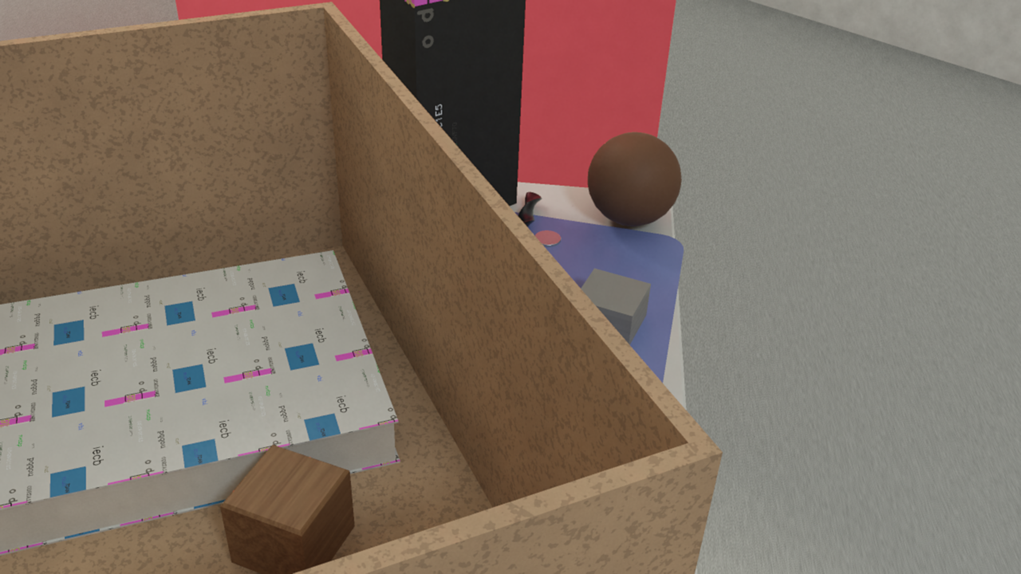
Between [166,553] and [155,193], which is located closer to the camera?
[166,553]

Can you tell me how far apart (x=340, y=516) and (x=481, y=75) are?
319mm

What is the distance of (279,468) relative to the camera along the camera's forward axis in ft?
1.45

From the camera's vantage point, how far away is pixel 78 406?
1.592ft

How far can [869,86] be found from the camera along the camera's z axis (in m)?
2.57

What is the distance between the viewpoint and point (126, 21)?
276.0cm

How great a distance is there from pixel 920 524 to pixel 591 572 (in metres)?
1.22

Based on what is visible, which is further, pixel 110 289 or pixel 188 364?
pixel 110 289

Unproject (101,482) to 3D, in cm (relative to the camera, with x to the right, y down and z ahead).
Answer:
(-18.8, 9.0, 44.6)

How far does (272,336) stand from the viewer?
536 mm

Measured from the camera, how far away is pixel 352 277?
634mm

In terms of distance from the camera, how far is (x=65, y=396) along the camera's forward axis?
1.611 feet

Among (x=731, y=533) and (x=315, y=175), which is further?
(x=731, y=533)

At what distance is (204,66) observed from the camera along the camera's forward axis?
1.823 feet

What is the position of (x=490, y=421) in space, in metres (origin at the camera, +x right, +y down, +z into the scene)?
(-0.010, 0.063, 0.453)

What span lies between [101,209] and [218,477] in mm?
204

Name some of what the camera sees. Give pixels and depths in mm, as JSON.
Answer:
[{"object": "ball", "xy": [634, 178], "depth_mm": 658}, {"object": "coin", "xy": [548, 238], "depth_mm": 682}]

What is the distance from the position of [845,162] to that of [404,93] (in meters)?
1.94
